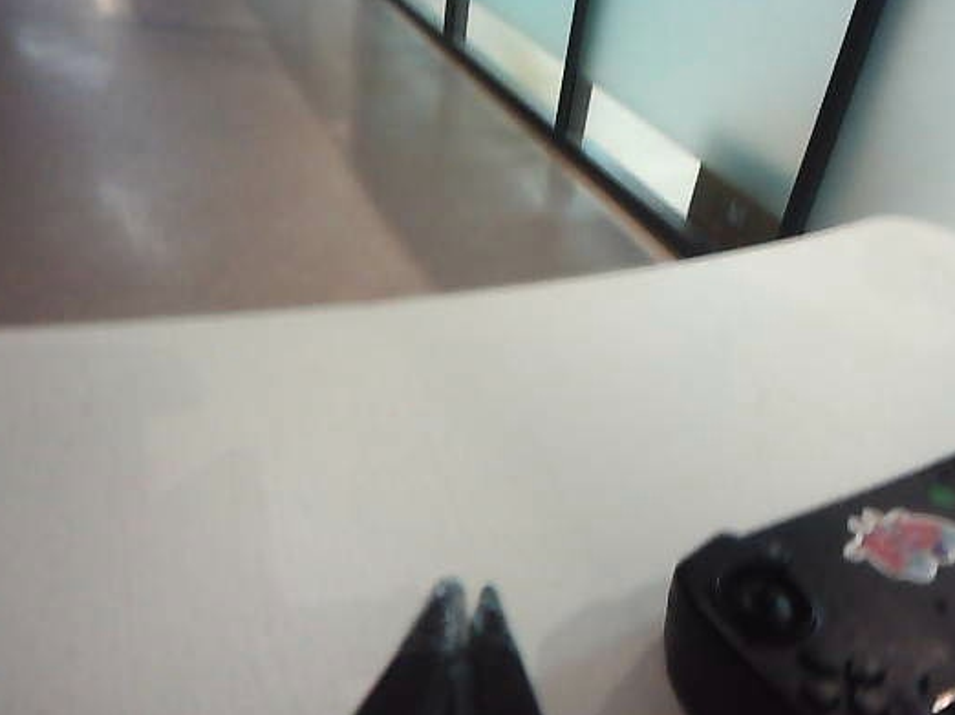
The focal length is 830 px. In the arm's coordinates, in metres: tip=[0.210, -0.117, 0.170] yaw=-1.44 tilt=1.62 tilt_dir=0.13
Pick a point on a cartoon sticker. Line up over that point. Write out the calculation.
Cartoon sticker: at (904, 542)
Spot straight below the gripper: below the image
Gap right in the image ≈ 0.152 m
Gap up in the image ≈ 0.163 m
Image right, in the arm's axes = (cos(yaw), sin(yaw)) = (cos(-1.44), sin(-1.44)) = (0.130, -0.991)
Image up, in the arm's axes = (-sin(yaw), cos(yaw)) = (0.991, 0.130)
Move = gap right × image right + gap up × image up = 0.152 × (0.130, -0.991) + 0.163 × (0.991, 0.130) = (0.181, -0.129) m
New position = tip + move = (0.210, -0.117) + (0.181, -0.129) = (0.391, -0.246) m
Length of the move = √(0.181² + (-0.129)²) = 0.222 m
Lined up before moving (within 0.02 m)? 0.222 ≥ 0.02, so no
